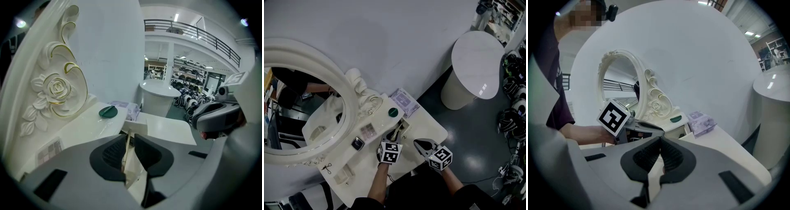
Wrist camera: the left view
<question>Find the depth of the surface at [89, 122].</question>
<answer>approximately 14 centimetres</answer>
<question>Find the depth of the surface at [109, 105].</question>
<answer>approximately 22 centimetres</answer>
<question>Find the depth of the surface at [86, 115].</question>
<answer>approximately 16 centimetres</answer>
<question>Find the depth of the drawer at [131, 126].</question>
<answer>approximately 19 centimetres</answer>
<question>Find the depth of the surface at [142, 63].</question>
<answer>approximately 104 centimetres</answer>
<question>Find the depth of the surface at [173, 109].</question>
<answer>approximately 160 centimetres</answer>
